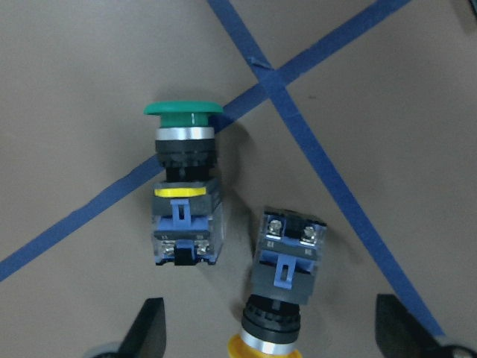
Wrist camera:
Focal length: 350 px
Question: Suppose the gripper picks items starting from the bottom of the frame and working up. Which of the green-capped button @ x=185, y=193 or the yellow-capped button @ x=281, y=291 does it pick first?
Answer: the yellow-capped button

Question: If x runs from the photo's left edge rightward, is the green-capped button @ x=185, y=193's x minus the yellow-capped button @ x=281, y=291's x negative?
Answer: yes

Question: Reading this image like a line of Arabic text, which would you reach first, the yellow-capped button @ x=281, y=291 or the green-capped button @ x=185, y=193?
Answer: the yellow-capped button

